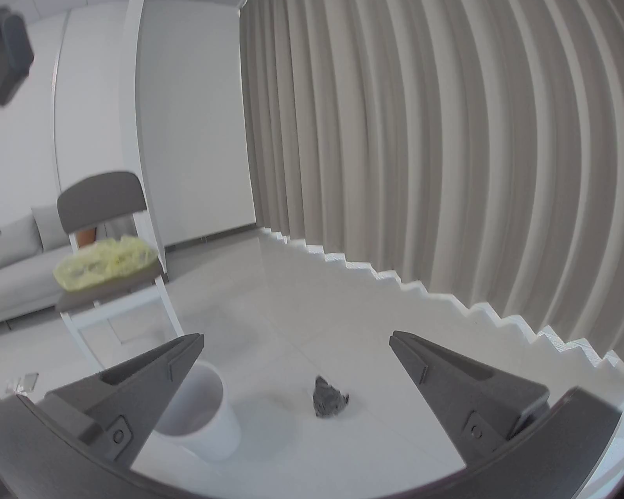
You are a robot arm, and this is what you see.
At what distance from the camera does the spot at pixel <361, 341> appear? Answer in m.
0.812 m
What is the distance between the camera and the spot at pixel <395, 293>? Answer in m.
1.111 m
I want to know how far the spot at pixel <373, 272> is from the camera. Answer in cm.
135.6 cm
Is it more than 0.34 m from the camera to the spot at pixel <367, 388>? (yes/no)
yes
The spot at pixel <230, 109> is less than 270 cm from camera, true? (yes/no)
yes
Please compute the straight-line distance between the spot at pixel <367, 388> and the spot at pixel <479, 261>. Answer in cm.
72.0 cm
